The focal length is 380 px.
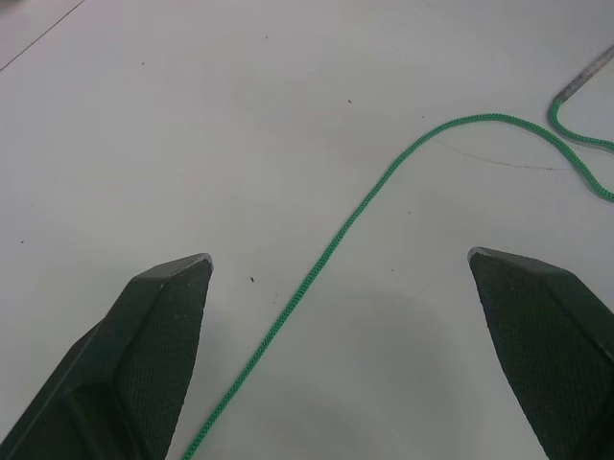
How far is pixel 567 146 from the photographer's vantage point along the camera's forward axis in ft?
0.510

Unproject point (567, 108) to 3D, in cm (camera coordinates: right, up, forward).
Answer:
(11.6, 5.4, 16.6)

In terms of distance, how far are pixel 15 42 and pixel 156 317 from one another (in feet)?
0.871

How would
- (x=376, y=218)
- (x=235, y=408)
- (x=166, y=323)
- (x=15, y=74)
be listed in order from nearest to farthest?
(x=166, y=323) < (x=235, y=408) < (x=376, y=218) < (x=15, y=74)

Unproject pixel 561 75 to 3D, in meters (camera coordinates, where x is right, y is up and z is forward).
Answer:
(0.119, 0.072, 0.174)

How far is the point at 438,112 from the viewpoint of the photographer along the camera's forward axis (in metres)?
0.170

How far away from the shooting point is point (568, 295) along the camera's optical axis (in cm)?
6.8

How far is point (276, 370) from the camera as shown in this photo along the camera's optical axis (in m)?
0.127

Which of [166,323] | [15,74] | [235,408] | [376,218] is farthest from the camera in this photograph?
[15,74]

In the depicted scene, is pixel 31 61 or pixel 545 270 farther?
pixel 31 61

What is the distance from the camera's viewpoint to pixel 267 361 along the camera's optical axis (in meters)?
0.128

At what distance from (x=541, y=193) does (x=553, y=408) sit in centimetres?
10.6

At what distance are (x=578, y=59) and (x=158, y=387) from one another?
22.0 centimetres

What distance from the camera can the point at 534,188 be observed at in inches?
5.93

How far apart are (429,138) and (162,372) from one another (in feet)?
0.461

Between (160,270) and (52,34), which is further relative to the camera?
(52,34)

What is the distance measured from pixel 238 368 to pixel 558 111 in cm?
17.3

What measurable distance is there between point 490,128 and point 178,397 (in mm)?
159

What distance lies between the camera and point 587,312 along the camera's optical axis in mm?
64

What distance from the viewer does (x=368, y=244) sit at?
0.143 meters

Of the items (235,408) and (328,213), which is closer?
(235,408)

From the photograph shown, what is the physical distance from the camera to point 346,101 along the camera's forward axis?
17.7 centimetres

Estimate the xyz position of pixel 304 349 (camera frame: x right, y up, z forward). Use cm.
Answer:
(-0.1, -4.1, 12.9)
